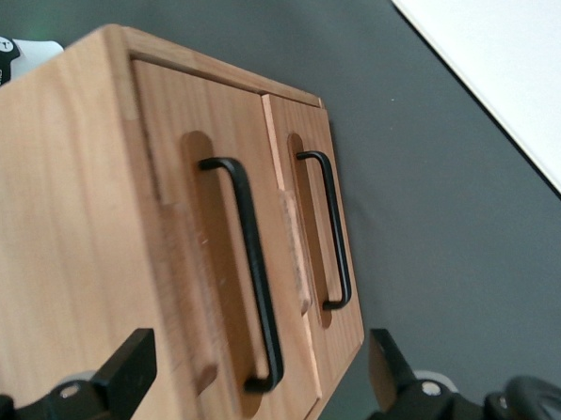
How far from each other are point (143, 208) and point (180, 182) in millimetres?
33

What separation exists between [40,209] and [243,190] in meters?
0.132

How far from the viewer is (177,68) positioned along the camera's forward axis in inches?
9.21

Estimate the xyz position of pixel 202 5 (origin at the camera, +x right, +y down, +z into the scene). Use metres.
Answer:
(-0.120, -0.317, 0.557)

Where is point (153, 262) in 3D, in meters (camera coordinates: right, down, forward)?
(-0.068, 0.029, 0.196)

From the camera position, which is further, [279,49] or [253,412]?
[279,49]

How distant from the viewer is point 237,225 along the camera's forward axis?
266 mm

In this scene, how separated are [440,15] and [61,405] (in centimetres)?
48.0

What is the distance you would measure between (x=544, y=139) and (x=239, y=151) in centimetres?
32.6

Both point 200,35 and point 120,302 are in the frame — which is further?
point 200,35

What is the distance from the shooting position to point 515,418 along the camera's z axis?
83mm

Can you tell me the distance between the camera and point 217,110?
0.867ft

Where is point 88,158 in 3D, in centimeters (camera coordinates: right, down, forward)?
(-10.9, -2.9, 20.4)

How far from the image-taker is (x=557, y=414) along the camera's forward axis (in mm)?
82

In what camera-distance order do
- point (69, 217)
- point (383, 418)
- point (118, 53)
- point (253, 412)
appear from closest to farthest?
1. point (383, 418)
2. point (118, 53)
3. point (69, 217)
4. point (253, 412)

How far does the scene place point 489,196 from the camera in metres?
0.412

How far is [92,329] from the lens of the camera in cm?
22.4

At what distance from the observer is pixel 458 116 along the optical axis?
416 mm

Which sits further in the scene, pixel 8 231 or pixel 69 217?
pixel 8 231

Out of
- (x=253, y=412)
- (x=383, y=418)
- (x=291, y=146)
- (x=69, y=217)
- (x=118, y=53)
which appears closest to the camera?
(x=383, y=418)

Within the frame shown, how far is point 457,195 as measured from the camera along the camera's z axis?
429mm

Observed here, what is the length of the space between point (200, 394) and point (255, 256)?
0.290 ft

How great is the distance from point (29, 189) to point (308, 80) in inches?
14.50
